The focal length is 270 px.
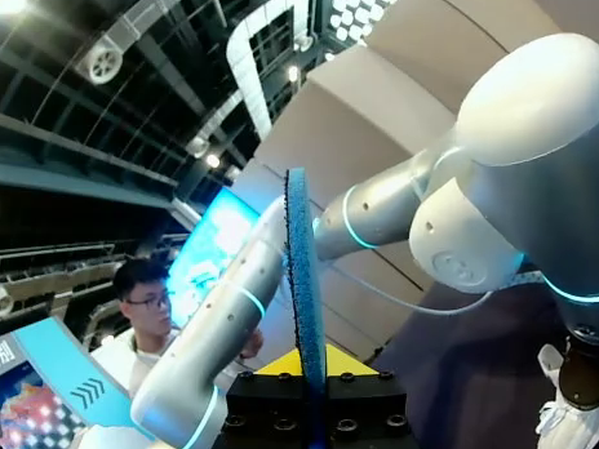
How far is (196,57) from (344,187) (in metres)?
5.58

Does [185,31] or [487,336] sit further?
[185,31]

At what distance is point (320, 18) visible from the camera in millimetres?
5556

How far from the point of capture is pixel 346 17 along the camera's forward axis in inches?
191.29

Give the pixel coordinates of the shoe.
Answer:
[571, 425]

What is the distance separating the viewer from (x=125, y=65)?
3959 mm

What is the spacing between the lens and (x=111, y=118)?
14.646 ft

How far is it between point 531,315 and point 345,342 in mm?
1732

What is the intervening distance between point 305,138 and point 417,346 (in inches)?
58.64

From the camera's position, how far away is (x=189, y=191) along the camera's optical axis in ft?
24.51

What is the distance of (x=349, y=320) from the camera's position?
195.4cm

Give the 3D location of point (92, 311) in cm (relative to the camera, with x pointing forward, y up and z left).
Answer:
(604.0, -238.9, 622.1)

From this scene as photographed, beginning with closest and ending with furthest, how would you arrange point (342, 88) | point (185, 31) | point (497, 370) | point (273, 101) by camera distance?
point (497, 370)
point (342, 88)
point (185, 31)
point (273, 101)

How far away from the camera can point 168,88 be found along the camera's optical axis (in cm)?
543.1

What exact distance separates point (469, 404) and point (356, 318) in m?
1.59

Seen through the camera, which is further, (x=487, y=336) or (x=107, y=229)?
(x=107, y=229)

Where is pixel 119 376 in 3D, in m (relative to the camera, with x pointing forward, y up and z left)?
(1.887, -1.394, 1.773)

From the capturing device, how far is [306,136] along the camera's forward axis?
5.903 ft
